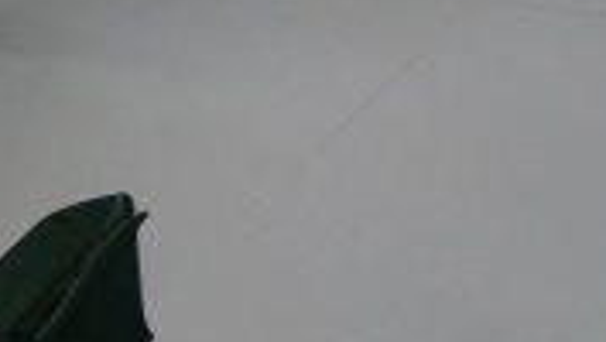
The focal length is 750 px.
Q1. Find which of the spot at pixel (275, 247) and the spot at pixel (484, 5) lies farther from the camera.
A1. Of the spot at pixel (275, 247) and the spot at pixel (484, 5), the more remote from the camera is the spot at pixel (484, 5).

Q2. camera to the spot at pixel (193, 1) longer than camera to the spot at pixel (604, 261)?
A2. Yep.

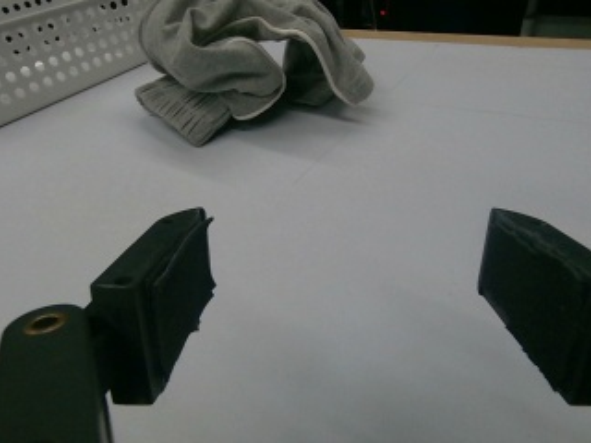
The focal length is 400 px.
Q3. Find which of the basket at (24, 71) and the garment at (246, 59) lies farther from the camera.
A3. Of the basket at (24, 71) and the garment at (246, 59), the more remote from the camera is the basket.

Q4. camera to the spot at pixel (510, 98) longer than camera to the spot at pixel (218, 412)?
A4. Yep.

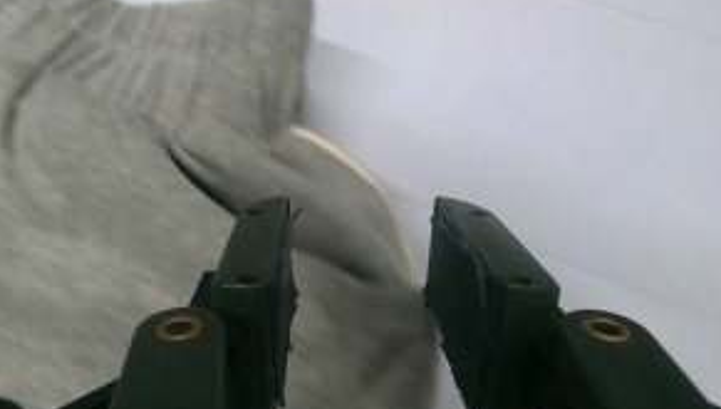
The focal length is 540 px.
Q5. camera to the ribbed waistband at (105, 35) longer than camera to the spot at pixel (415, 283)?
A5. Yep.

